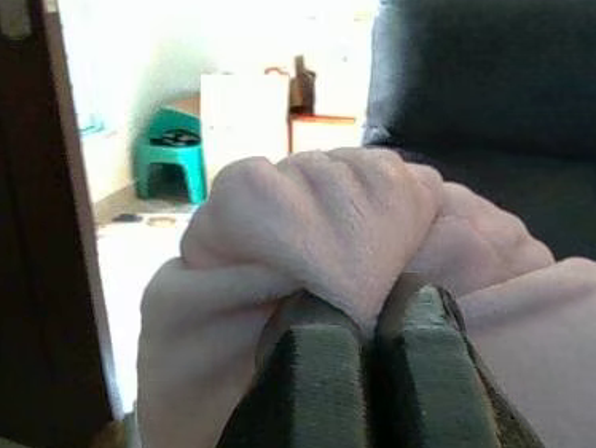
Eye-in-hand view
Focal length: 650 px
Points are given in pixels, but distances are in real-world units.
[request] dist the spot at pixel (593, 428) to the spot at pixel (179, 316)? A rough figure will do.
[reply] 7 cm
[request] Camera-to-spot at pixel (421, 231) range? A rough figure will do.
[reply] 11 cm
[request] Along the viewing direction, how far away is the spot at pixel (593, 428)? A rough figure will do.
[reply] 9 cm
[request] Give the depth of the spot at pixel (260, 241) relative to the camera. A rough figure will do.
[reply] 10 cm
[request] How far away from the viewer does the spot at pixel (335, 179) sit? A rough figure will do.
[reply] 11 cm
[request] Given 6 cm, is the spot at pixel (179, 316) nearer the camera than that?
[reply] No
